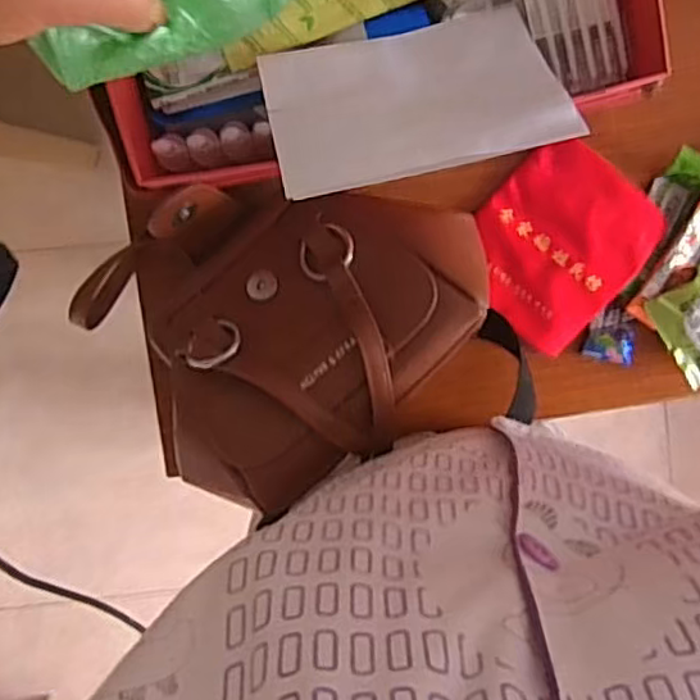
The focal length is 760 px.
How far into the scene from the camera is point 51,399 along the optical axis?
1268 mm

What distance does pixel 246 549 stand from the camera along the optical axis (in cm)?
28.1

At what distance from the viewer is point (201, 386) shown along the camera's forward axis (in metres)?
0.417

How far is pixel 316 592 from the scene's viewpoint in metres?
0.253

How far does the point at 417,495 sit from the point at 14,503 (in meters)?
1.128

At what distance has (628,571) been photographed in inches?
10.48

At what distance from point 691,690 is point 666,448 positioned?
116.6 cm

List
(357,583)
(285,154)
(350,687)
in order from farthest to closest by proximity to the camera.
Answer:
(285,154)
(357,583)
(350,687)

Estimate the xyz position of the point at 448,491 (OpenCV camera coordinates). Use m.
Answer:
(0.039, 0.055, 0.318)

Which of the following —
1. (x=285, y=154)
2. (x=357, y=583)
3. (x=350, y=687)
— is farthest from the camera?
(x=285, y=154)

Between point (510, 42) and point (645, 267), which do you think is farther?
point (645, 267)

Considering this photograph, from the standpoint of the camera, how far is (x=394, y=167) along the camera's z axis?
0.356 m

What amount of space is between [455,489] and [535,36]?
24.1 centimetres

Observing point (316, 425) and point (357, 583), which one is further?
point (316, 425)

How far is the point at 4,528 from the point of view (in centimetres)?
126.8

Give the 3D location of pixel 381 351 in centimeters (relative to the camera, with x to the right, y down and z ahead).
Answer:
(1.6, -0.1, 40.3)

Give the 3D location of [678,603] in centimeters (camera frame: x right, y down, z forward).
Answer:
(9.8, 7.4, 24.3)

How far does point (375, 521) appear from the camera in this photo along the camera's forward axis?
0.959 ft

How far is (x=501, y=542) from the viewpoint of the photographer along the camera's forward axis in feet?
0.947

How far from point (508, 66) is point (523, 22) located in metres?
0.036

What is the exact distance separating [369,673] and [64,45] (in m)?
0.229

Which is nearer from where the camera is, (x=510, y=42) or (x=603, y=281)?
(x=510, y=42)

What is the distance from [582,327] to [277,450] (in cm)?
21.4
